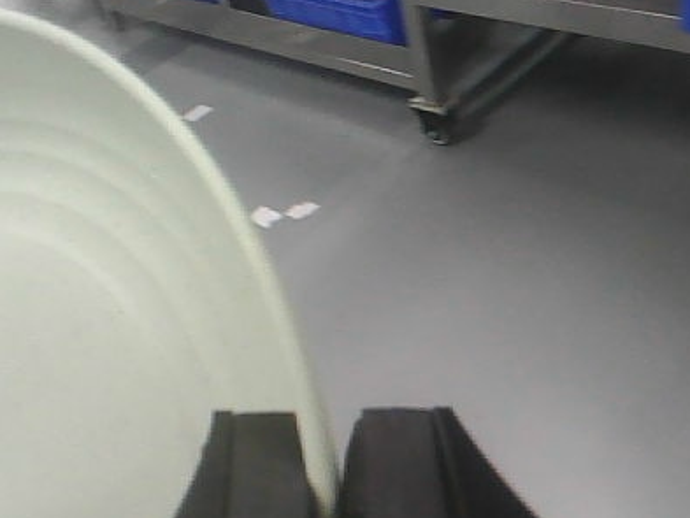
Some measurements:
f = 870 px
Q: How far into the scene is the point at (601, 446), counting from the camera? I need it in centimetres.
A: That's 121.9 cm.
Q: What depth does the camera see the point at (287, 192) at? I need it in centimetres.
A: Somewhere near 185.3 cm.
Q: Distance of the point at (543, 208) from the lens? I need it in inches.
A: 64.1 in, roughly.
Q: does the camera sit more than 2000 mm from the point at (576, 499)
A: No
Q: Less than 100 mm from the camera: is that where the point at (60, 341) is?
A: No
